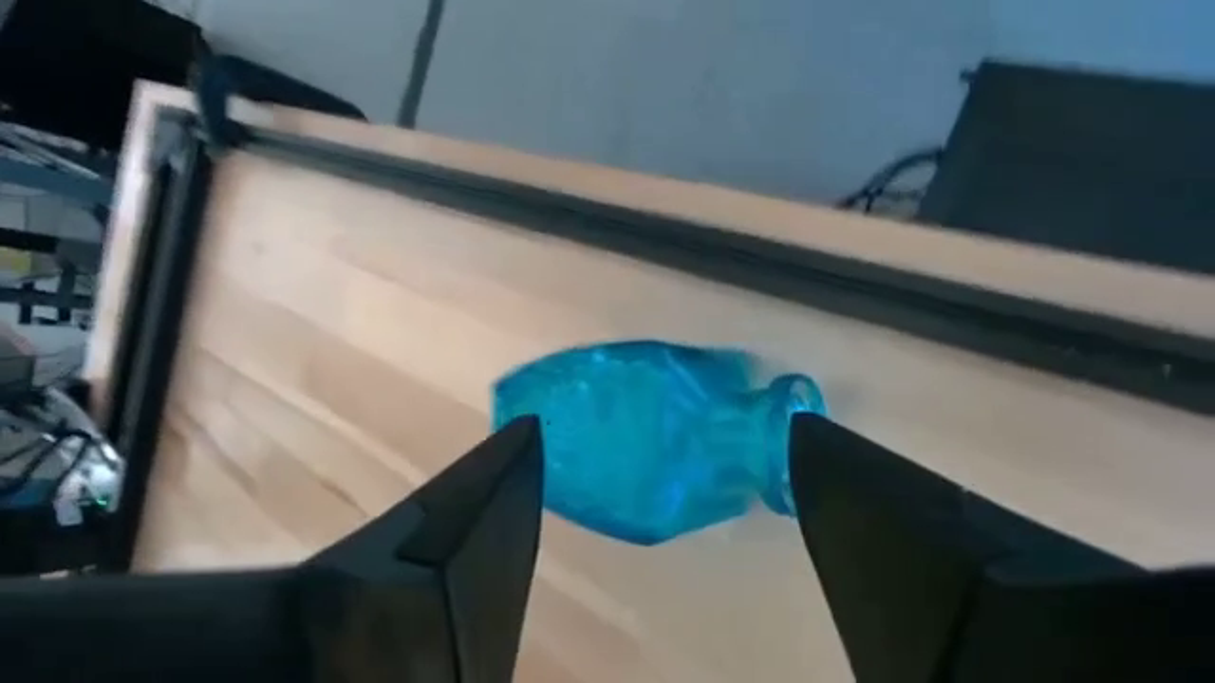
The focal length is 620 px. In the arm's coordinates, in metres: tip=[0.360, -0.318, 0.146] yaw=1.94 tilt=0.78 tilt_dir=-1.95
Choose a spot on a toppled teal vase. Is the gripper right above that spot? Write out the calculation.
Toppled teal vase: pixel (654, 441)
Where the gripper would land: (865, 432)
Gap right in the image ≈ -0.052 m
Gap up in the image ≈ -0.002 m
Image right, in the arm's axes = (cos(yaw), sin(yaw)) = (cos(1.94), sin(1.94)) = (-0.361, 0.933)
Image up, in the arm's axes = (-sin(yaw), cos(yaw)) = (-0.933, -0.361)
Move = gap right × image right + gap up × image up = -0.052 × (-0.361, 0.933) + (-0.002) × (-0.933, -0.361) = (0.021, -0.048) m
Goal = tip + move = (0.360, -0.318) + (0.021, -0.048) = (0.381, -0.366) m
Distance to move = √(0.021² + (-0.048)²) = 0.052 m
Lined up (within 0.02 m)? 0.052 ≥ 0.02, so no
